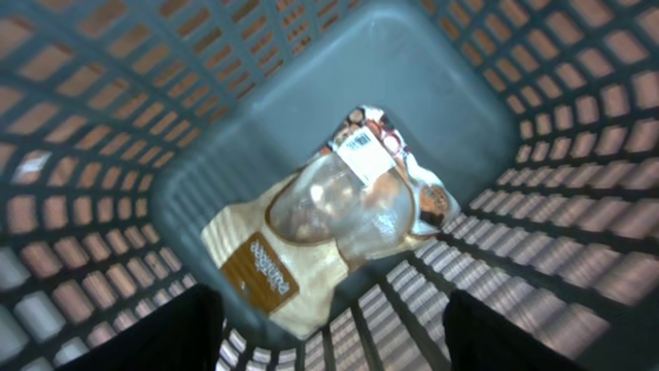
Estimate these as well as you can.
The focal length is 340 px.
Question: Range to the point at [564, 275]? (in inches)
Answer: 7.2 inches

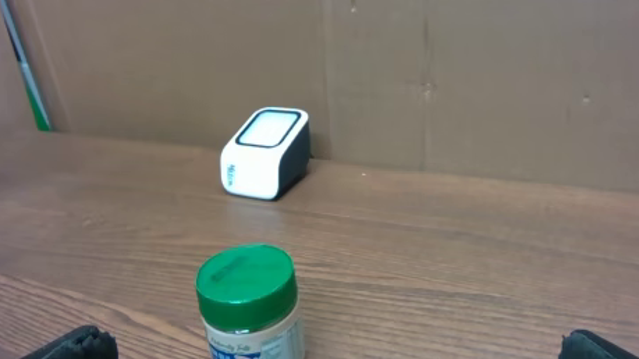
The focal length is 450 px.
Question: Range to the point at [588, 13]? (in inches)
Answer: 19.1 inches

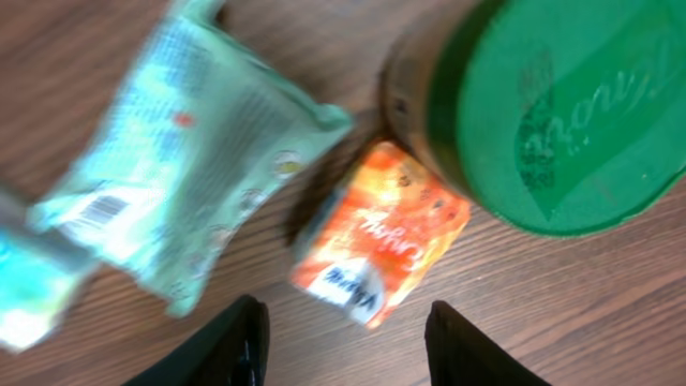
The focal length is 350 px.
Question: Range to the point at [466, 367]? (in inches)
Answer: 2.6 inches

